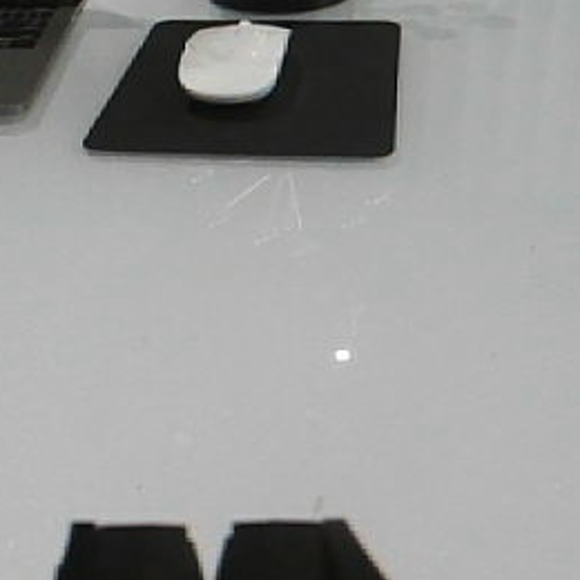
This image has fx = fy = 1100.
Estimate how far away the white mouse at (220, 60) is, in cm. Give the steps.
Actual size ≈ 6.0 cm
Opposite edges: (182, 53), (280, 73)
Size in the image = √((280 − 182)² + (73 − 53)²) = 100 px
Depth = focal length × actual size ÷ size in the image = 1100 × 6.0 ÷ 100 = 66.0 cm
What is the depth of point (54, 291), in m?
0.466
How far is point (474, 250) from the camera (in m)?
0.475
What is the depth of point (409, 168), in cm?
54.8
